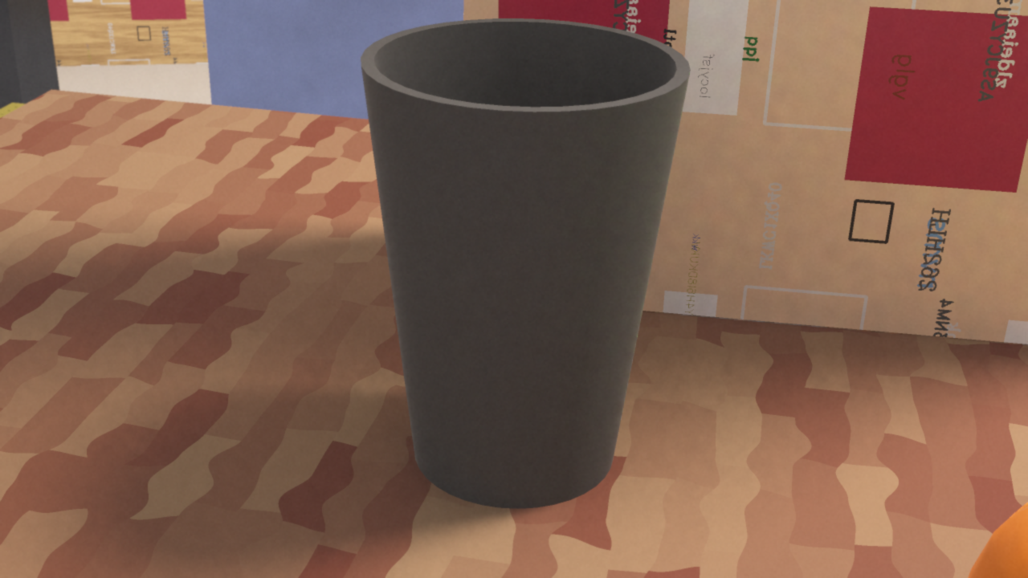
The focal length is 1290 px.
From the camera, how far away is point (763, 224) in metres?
0.387

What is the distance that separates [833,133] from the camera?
37.2 centimetres

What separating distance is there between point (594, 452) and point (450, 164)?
0.283 ft

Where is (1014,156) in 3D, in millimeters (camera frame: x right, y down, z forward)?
(143, -38, 367)

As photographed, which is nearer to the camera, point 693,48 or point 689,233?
point 693,48

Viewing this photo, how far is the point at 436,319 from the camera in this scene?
0.948ft

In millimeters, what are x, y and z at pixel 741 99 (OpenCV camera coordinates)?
(66, -55, 372)

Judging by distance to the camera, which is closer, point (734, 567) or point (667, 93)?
point (667, 93)

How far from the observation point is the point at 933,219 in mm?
379

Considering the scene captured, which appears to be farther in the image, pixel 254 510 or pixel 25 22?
pixel 25 22

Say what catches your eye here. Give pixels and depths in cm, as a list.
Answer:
- cup (520, 240): 27.1 cm

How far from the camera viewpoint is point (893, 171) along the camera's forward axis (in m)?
0.374

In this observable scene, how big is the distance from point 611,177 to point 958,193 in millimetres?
152

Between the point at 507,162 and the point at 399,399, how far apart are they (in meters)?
0.113

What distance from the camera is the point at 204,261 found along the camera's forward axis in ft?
1.418

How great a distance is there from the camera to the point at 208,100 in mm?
2952

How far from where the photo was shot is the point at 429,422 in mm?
309

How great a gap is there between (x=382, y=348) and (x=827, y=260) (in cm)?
13.6
